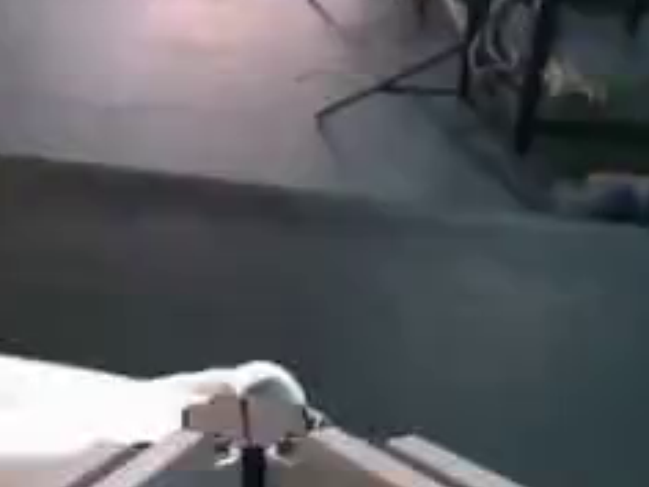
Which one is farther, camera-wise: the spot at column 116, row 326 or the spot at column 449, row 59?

That's the spot at column 449, row 59.

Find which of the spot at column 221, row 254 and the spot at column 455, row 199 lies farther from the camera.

I'd go with the spot at column 455, row 199.

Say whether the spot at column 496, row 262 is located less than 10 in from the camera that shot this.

No

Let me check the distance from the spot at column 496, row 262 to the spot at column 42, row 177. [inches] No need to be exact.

Just about 10 in.

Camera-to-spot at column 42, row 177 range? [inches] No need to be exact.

Maybe 19 in.

